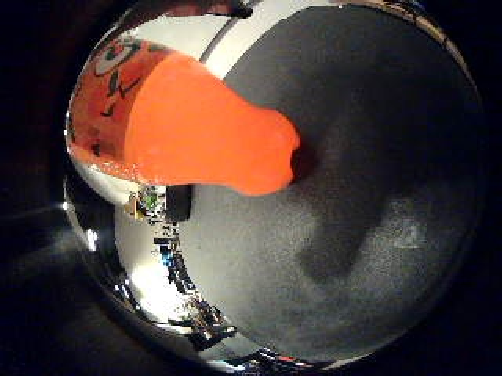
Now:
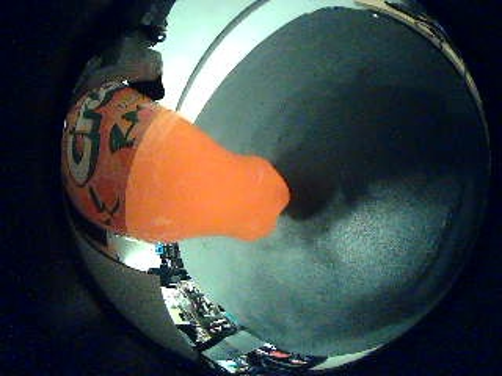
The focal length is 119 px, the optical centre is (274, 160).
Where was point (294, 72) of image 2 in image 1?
[262, 77]
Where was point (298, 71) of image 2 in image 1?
[266, 75]
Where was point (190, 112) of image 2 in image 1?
hidden
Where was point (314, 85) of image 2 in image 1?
[275, 85]
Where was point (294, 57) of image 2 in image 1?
[264, 63]
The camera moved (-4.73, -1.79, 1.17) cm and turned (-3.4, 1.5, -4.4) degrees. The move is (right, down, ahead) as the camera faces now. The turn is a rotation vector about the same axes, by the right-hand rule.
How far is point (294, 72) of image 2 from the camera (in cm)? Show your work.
In image 1: (262, 77)
Lens distortion: too large to triangulate
Depth by eye ≈ 17.0 cm
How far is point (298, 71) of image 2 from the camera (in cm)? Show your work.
In image 1: (266, 75)
Lens distortion: too large to triangulate
Depth by eye ≈ 16.3 cm
